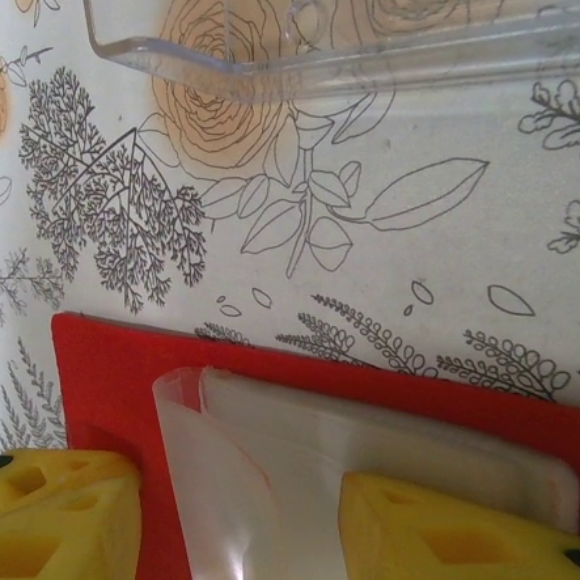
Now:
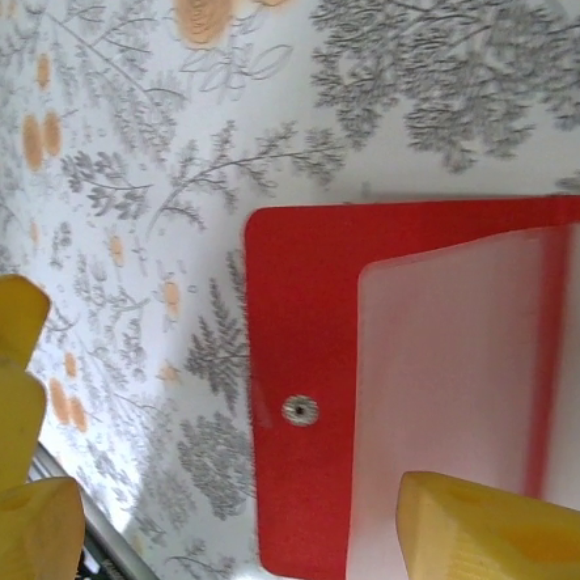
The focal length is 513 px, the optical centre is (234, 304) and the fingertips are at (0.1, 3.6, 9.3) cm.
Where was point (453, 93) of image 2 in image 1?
[118, 241]
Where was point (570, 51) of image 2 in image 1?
[178, 219]
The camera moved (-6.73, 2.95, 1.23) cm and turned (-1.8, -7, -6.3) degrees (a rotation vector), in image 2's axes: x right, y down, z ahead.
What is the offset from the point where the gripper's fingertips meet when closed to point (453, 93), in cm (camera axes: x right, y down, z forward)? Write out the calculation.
Same point in image 1: (118, 241)
Lens distortion: small
Without the rotation = (118, 241) rotated by (1.8, 7, 6.3) degrees = (190, 217)
Parallax in x = 190 − 453 = -263 px
Pixels from centre = 190 − 234 = -44 px
Depth = (focal length × move right − pixels from centre × move ahead) ÷ parallax = (513 × (-6.73) − (-44) × 1.23) ÷ (-263) = (-3452.49 − (-54.12)) ÷ (-263) = -3398.37 ÷ (-263) = 12.9 cm
Right of the camera = (x − centre x) × depth ÷ focal length = (453 − 234) × 12.9 ÷ 513 = 5.5 cm
Down from the camera = (y − centre y) × depth ÷ focal length = (93 − 304) × 12.9 ÷ 513 = -5.3 cm
From the fingertips = (right, down, depth) − fingertips = (5.5, -5.3, 12.9) − (0.1, 3.6, 9.3) = (5.4, -8.9, 3.6) cm
Between the fingers? no
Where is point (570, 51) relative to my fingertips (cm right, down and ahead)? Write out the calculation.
Same point in image 1: (178, 219)
Lens distortion: small
Without the rotation = (178, 219) rotated by (1.8, 7, 6.3) degrees = (251, 201)
Parallax in x = 251 − 570 = -319 px
Pixels from centre = 251 − 234 = 17 px
Depth = (focal length × move right − pixels from centre × move ahead) ÷ parallax = (513 × (-6.73) − 17 × 1.23) ÷ (-319) = (-3452.49 − 20.91) ÷ (-319) = -3473.4 ÷ (-319) = 10.9 cm
Right of the camera = (x − centre x) × depth ÷ focal length = (570 − 234) × 10.9 ÷ 513 = 7.1 cm
Down from the camera = (y − centre y) × depth ÷ focal length = (51 − 304) × 10.9 ÷ 513 = -5.4 cm
From the fingertips = (right, down, depth) − fingertips = (7.1, -5.4, 10.9) − (0.1, 3.6, 9.3) = (7.0, -9.0, 1.6) cm
Between the fingers? no
